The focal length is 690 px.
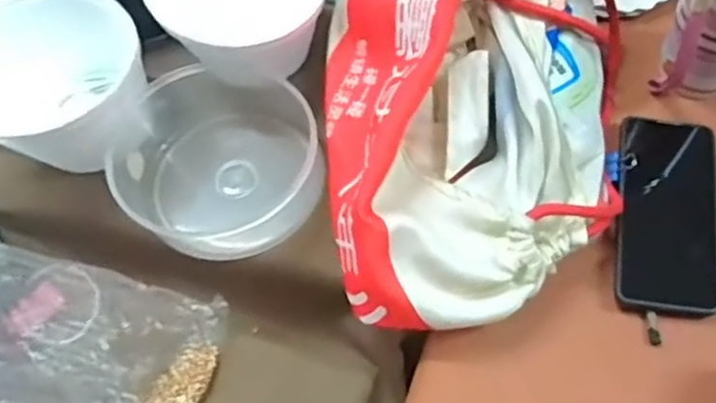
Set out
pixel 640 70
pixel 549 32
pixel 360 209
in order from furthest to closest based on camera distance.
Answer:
pixel 640 70
pixel 549 32
pixel 360 209

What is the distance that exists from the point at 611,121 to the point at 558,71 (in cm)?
9.2

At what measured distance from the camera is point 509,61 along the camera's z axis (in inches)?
19.03

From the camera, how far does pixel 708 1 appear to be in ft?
1.468

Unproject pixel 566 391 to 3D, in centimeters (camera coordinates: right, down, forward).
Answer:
(14.5, 13.3, 46.1)

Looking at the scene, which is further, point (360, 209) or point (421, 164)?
point (421, 164)

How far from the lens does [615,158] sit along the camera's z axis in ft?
1.711

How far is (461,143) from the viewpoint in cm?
50.3

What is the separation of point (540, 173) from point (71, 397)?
0.348 m

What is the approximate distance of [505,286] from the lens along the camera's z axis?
465 millimetres

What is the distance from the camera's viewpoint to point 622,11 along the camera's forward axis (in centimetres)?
58.8

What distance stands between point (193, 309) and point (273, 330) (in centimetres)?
6.0

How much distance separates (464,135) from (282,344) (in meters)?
0.217

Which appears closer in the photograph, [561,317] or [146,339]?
[561,317]

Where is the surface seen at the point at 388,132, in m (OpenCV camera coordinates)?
(0.022, -0.044, 0.459)

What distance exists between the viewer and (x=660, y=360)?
0.455 m

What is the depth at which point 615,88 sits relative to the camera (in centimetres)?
56.6

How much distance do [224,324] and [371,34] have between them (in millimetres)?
251

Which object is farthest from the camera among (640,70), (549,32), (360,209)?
(640,70)

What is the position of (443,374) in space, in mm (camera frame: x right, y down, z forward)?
(62, 122, 482)

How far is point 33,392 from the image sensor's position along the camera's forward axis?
0.503 metres

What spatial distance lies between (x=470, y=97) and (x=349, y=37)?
0.109m
